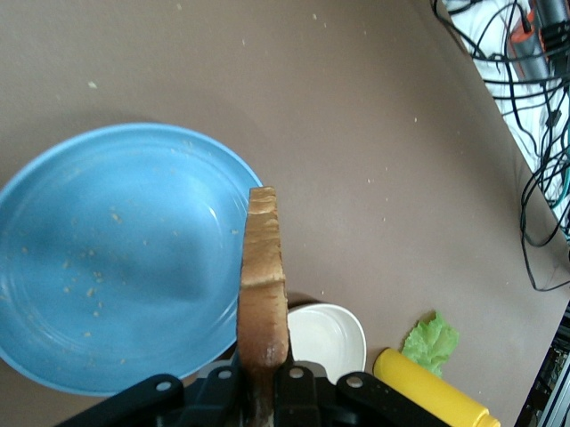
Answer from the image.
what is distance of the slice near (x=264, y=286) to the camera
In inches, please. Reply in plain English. The slice near (x=264, y=286) sits about 5.0 inches away.
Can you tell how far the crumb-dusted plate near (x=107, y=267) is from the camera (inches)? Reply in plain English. It's roughly 9.5 inches from the lens.
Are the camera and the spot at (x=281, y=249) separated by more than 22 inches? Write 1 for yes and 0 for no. 0
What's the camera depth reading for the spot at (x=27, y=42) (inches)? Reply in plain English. Its depth is about 7.7 inches.
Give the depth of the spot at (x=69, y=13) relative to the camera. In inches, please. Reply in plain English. About 8.0 inches from the camera.
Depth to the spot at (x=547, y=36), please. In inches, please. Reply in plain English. Roughly 19.2 inches.
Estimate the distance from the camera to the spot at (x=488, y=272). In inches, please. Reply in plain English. 24.3 inches from the camera.
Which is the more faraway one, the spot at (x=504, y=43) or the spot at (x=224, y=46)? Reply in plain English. The spot at (x=504, y=43).
